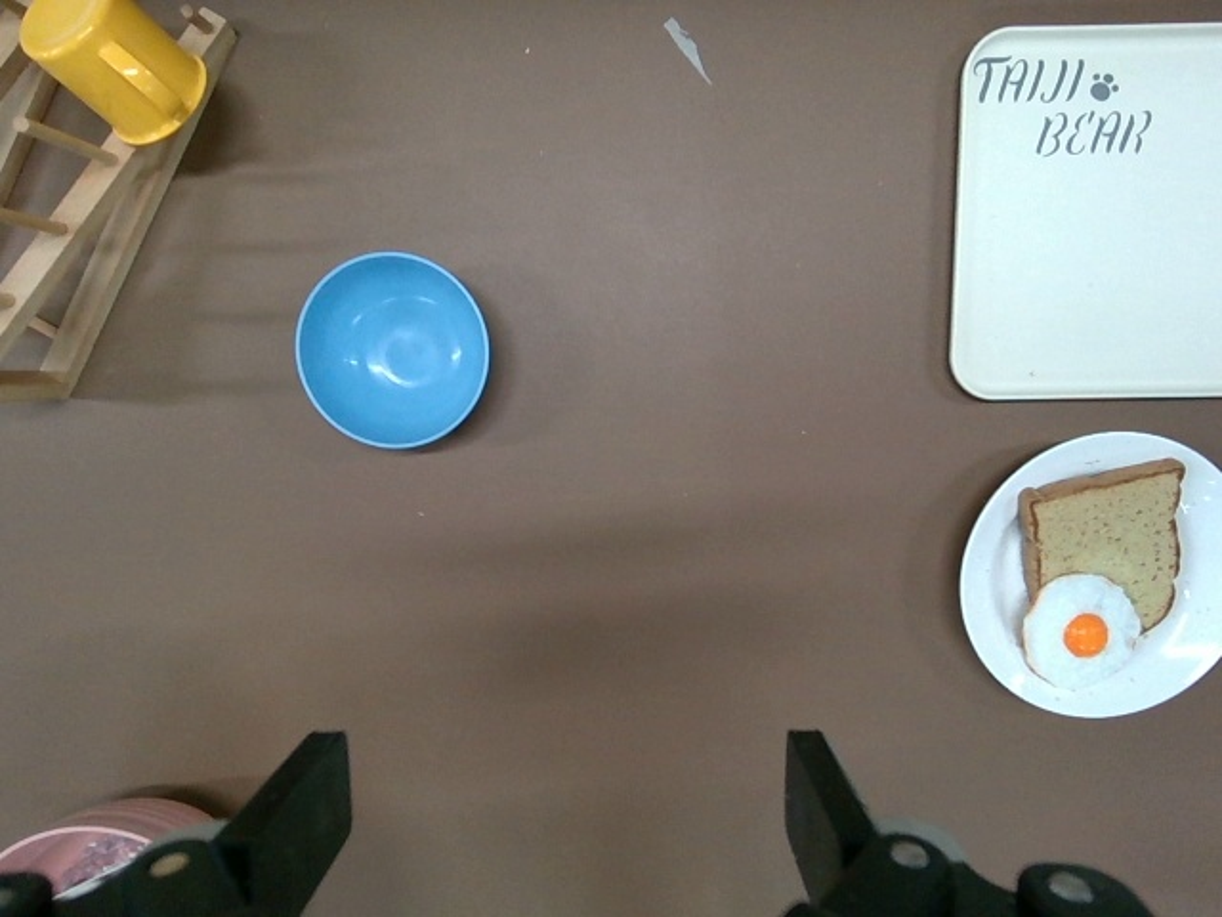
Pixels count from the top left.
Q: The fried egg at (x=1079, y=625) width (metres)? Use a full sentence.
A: In reality, the fried egg at (x=1079, y=625) is 0.084 metres wide.
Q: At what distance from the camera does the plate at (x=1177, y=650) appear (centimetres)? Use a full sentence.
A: From the viewpoint of this photo, the plate at (x=1177, y=650) is 56.3 centimetres away.
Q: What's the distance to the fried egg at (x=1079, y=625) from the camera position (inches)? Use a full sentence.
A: The fried egg at (x=1079, y=625) sits 21.7 inches from the camera.
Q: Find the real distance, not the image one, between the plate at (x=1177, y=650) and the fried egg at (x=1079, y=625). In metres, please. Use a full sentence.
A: The segment joining the plate at (x=1177, y=650) and the fried egg at (x=1079, y=625) has a length of 0.087 metres.
